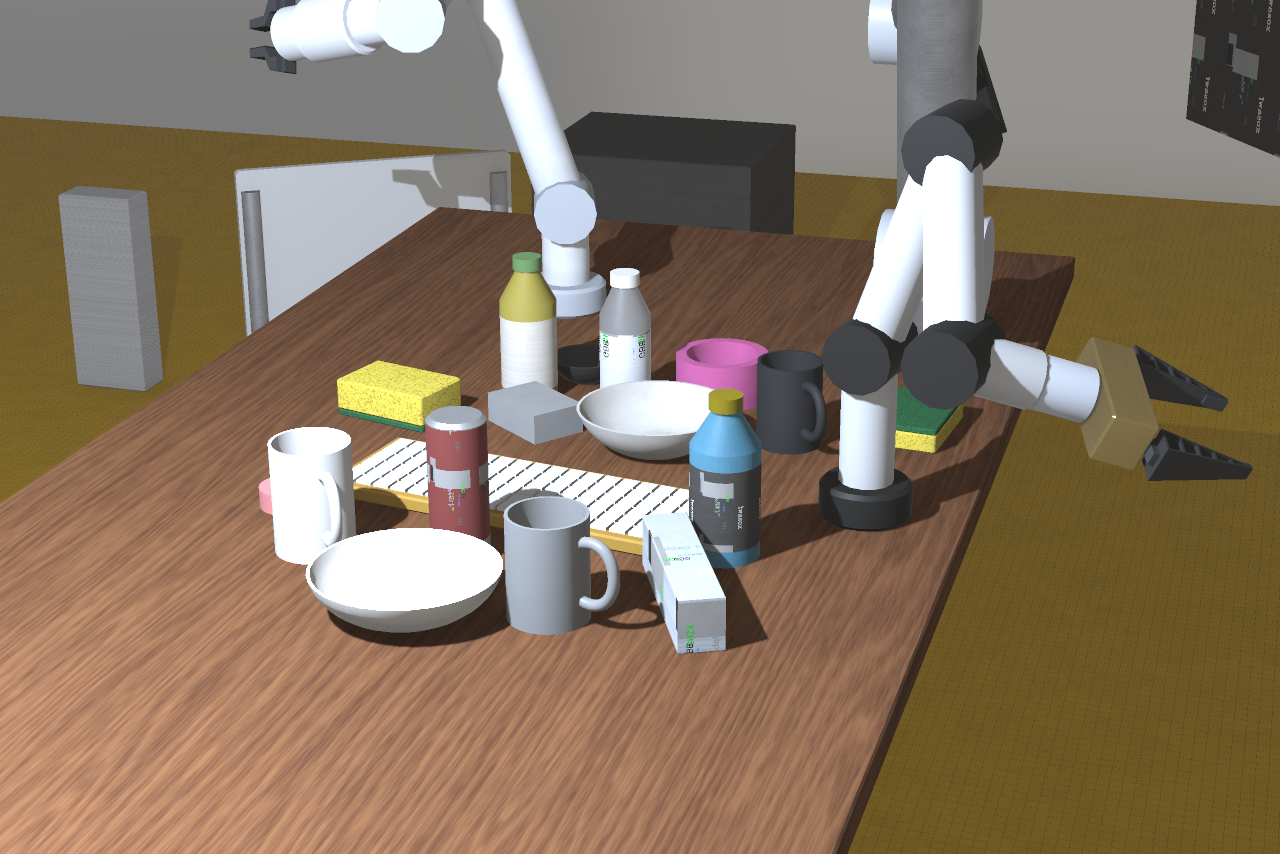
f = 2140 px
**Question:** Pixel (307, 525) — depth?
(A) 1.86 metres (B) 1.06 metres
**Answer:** (A)

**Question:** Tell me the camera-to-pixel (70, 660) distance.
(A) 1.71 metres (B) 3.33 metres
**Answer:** (A)

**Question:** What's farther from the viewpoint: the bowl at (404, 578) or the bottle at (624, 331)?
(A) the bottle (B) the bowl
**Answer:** (A)

